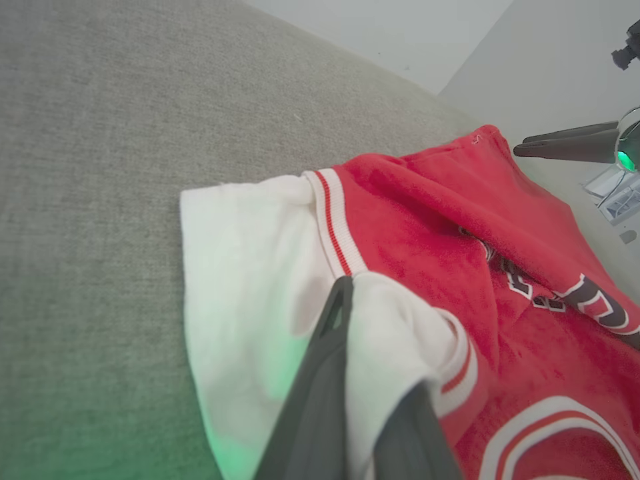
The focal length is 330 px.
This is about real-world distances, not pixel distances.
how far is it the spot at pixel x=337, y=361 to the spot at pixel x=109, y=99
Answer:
Around 133 mm.
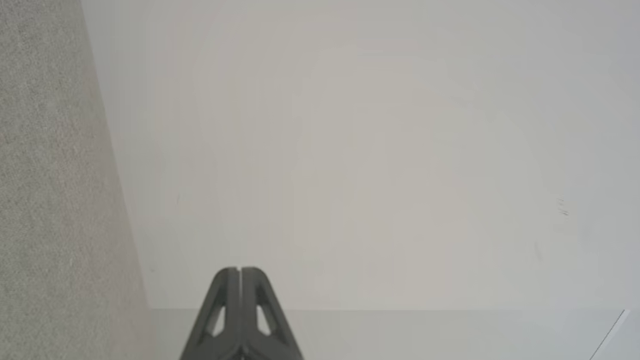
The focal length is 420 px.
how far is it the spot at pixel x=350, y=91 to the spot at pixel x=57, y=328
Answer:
Around 430 mm.
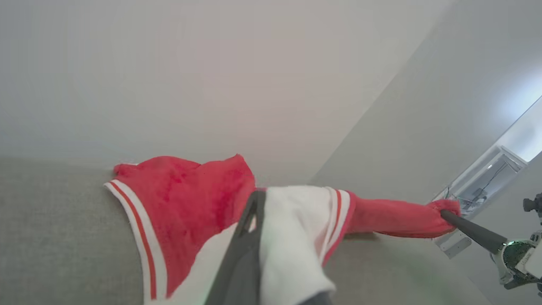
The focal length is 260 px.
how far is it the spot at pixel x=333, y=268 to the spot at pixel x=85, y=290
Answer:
Around 252 mm.
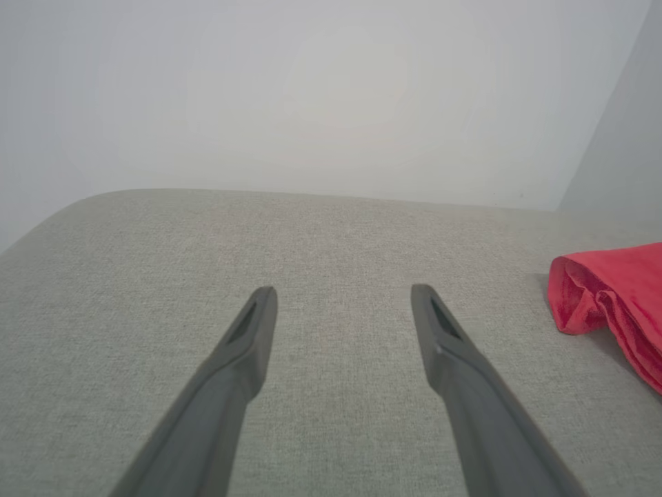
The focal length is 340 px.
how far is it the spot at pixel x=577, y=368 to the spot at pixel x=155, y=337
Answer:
Around 312 mm.
